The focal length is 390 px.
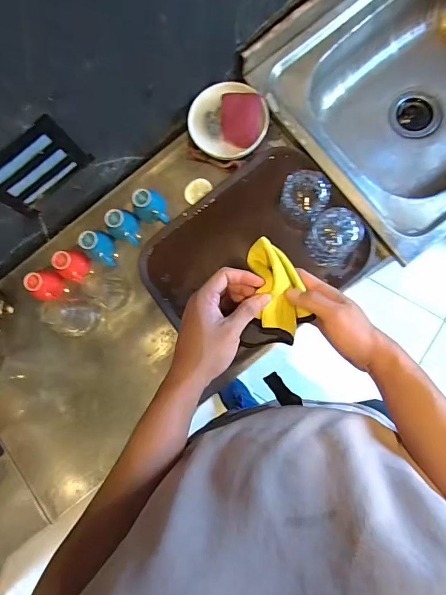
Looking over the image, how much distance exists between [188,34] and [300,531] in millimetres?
706

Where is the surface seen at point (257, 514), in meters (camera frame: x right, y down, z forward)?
(0.024, 0.150, 0.269)

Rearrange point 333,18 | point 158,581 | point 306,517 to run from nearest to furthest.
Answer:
1. point 158,581
2. point 306,517
3. point 333,18

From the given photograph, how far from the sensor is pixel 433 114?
2.806 ft

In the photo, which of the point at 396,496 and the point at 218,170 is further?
the point at 218,170

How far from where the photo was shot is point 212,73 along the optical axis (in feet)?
2.417

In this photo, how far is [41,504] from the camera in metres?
0.759

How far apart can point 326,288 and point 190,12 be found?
489mm

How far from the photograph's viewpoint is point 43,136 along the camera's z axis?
1.956 ft

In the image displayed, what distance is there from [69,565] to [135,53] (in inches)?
26.26

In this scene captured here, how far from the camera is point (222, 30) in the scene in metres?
0.670

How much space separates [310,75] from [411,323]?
89.7 centimetres

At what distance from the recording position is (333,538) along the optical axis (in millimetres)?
235

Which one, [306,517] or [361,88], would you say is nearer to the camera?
[306,517]

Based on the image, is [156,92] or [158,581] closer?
[158,581]

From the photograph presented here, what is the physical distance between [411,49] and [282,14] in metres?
0.349

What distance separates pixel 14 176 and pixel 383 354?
1.961 feet

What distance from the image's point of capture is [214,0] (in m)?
0.617

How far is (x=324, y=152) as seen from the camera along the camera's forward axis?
74.7 cm

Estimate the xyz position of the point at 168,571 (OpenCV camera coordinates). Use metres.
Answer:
(-0.033, 0.164, 0.234)

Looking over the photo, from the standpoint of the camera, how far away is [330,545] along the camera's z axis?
23.1 cm

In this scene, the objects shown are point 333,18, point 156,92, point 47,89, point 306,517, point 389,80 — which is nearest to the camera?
point 306,517

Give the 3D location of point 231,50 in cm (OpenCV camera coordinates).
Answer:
(1.6, -45.0, 71.2)
